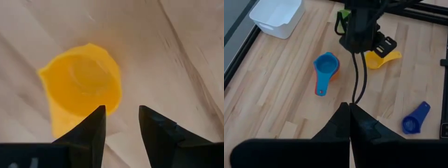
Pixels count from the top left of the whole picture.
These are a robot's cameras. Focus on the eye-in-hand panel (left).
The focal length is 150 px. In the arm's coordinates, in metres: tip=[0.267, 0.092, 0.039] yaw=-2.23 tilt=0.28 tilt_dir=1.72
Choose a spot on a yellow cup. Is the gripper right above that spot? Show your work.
Yellow cup: pixel (82, 88)
Where the gripper would land: (129, 78)
Error right in the image ≈ -0.046 m
Error up in the image ≈ -0.013 m
Image right, in the arm's axes = (cos(yaw), sin(yaw)) = (cos(-2.23), sin(-2.23)) = (-0.612, -0.790)
Image up, in the arm's axes = (-sin(yaw), cos(yaw)) = (0.790, -0.612)
Move = error right · image right + error up · image up = -0.046 · (-0.612, -0.790) + (-0.013) · (0.790, -0.612) = (0.018, 0.044) m
Goal = tip + move = (0.267, 0.092) + (0.018, 0.044) = (0.285, 0.136) m
Length of the move = √(0.018² + 0.044²) = 0.048 m
Lined up (within 0.02 m)? 0.048 ≥ 0.02, so no
